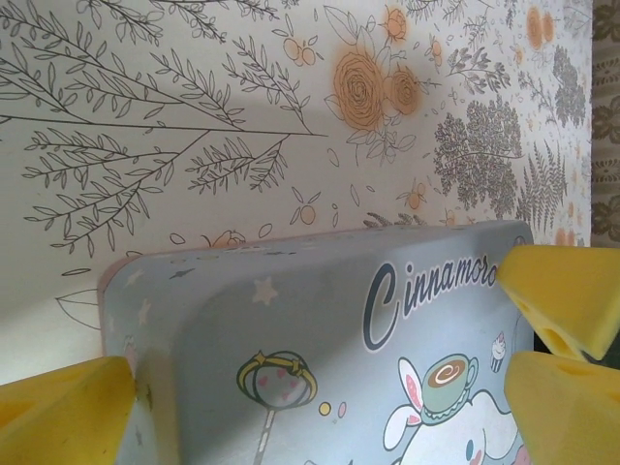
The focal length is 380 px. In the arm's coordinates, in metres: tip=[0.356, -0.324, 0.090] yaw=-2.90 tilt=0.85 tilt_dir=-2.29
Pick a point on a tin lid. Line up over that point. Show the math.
Tin lid: pixel (320, 320)
Going straight down, the gripper lands at: (320, 371)
Gap right in the image ≈ -0.004 m
Gap up in the image ≈ 0.013 m
Image right, in the arm's axes = (cos(yaw), sin(yaw)) = (cos(-2.90), sin(-2.90)) = (-0.971, -0.239)
Image up, in the arm's axes = (-sin(yaw), cos(yaw)) = (0.239, -0.971)
Move = gap right × image right + gap up × image up = -0.004 × (-0.971, -0.239) + 0.013 × (0.239, -0.971) = (0.007, -0.012) m
Goal = tip + move = (0.356, -0.324) + (0.007, -0.012) = (0.363, -0.336) m
Length of the move = √(0.007² + (-0.012)²) = 0.014 m
Lined up before moving (within 0.02 m)? 0.014 < 0.02, so yes
